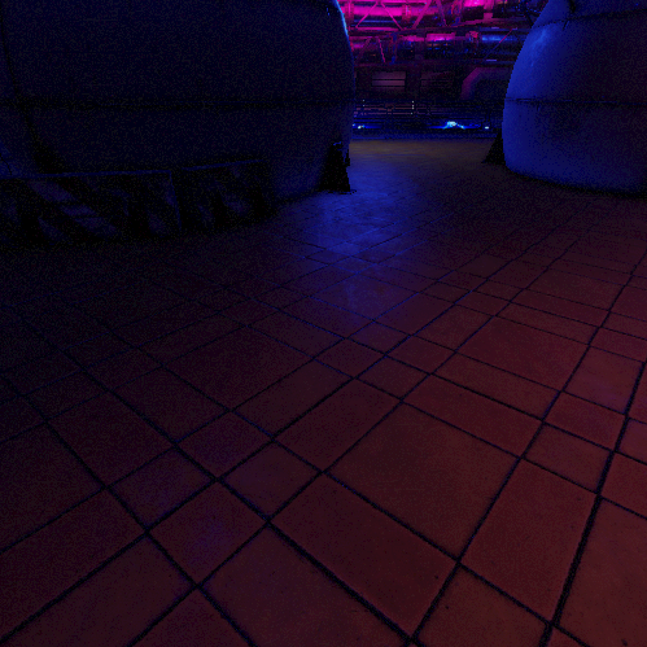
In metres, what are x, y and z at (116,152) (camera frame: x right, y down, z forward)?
(-3.37, -2.76, 7.15)

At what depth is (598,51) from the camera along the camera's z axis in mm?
8585

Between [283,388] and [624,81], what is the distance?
9626 millimetres

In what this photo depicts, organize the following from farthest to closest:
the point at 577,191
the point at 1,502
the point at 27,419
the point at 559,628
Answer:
1. the point at 577,191
2. the point at 27,419
3. the point at 1,502
4. the point at 559,628

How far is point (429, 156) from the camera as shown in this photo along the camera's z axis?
14.3m

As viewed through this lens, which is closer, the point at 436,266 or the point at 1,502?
the point at 1,502

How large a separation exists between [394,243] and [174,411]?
14.2 feet

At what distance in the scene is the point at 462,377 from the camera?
3.26m

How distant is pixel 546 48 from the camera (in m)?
9.70

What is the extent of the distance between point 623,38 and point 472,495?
1013cm

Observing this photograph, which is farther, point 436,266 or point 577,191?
point 577,191

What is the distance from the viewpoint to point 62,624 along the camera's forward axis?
1.75 meters

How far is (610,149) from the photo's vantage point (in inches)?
348

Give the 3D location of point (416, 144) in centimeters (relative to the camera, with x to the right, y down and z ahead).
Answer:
(383, -717, 1727)

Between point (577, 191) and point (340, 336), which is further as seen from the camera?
point (577, 191)

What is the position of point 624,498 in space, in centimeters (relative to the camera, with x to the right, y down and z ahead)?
(171, 100, 222)

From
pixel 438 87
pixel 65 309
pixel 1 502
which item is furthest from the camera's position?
pixel 438 87

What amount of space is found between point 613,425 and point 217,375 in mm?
2937

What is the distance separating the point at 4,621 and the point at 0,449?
123cm

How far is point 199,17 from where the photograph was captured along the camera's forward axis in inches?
260

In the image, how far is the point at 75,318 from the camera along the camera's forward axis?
4247mm

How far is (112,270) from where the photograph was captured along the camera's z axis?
212 inches

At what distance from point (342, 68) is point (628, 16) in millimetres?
5544
